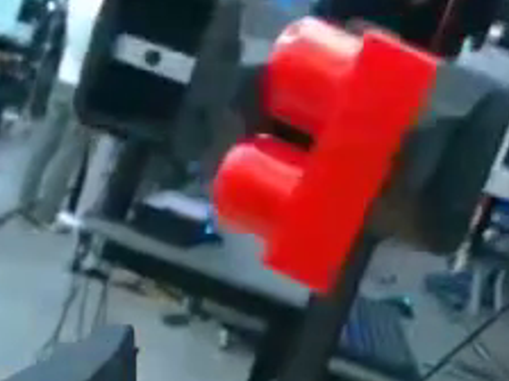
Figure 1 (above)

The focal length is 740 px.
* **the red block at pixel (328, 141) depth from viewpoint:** 17.8 cm
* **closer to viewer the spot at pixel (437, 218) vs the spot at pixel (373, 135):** The spot at pixel (373, 135)
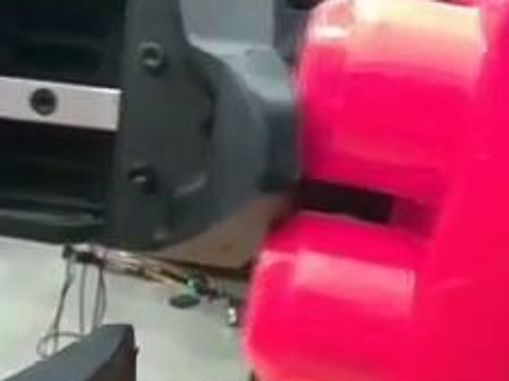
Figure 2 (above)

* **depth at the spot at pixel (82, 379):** 8.7 cm
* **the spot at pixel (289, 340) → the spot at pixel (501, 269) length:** 2.9 cm
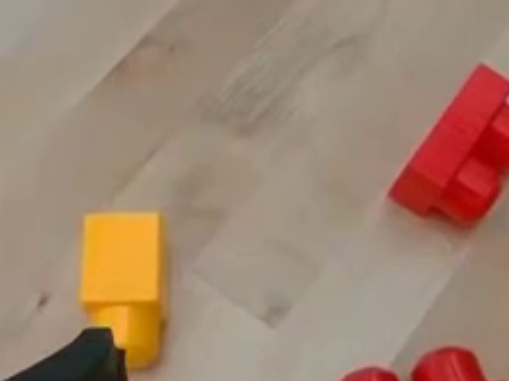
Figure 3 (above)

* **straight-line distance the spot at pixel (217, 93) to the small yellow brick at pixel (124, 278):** 11.5 cm
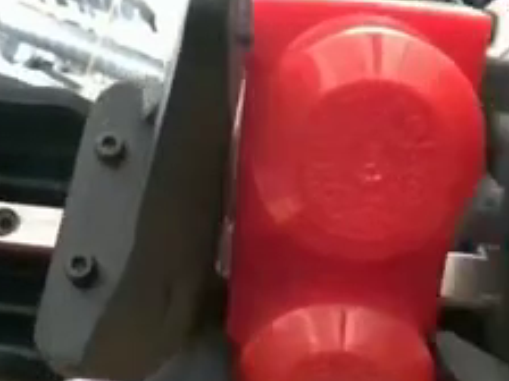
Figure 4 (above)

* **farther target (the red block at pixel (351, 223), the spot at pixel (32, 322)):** The spot at pixel (32, 322)
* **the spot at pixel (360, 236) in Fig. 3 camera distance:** 32.6 cm
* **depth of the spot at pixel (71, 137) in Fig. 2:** 17.5 cm
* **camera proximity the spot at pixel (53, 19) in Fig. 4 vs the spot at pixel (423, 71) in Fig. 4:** The spot at pixel (423, 71) in Fig. 4
